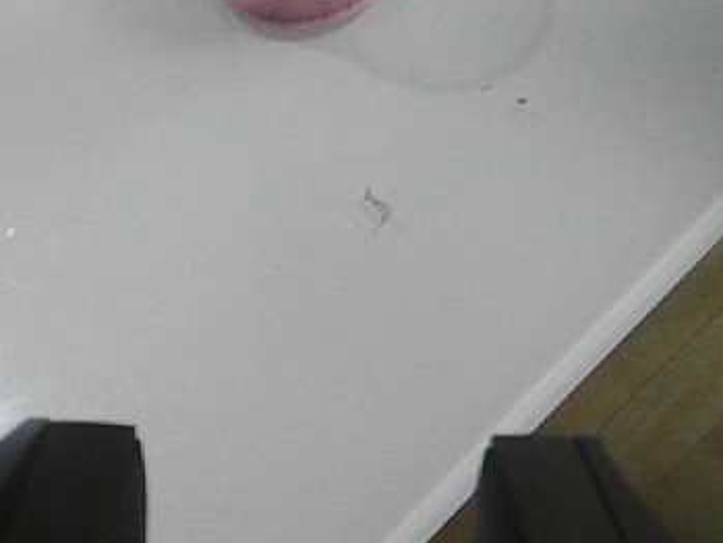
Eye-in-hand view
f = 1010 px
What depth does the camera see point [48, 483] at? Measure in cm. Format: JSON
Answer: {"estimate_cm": 10.1}
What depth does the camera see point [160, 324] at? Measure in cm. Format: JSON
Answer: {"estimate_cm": 38.2}
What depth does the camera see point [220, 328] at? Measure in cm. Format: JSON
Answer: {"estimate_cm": 37.9}
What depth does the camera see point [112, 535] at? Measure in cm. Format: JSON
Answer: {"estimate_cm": 9.8}
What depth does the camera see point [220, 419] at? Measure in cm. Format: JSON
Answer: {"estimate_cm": 36.2}
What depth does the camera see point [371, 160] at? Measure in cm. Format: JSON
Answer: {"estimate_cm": 40.8}
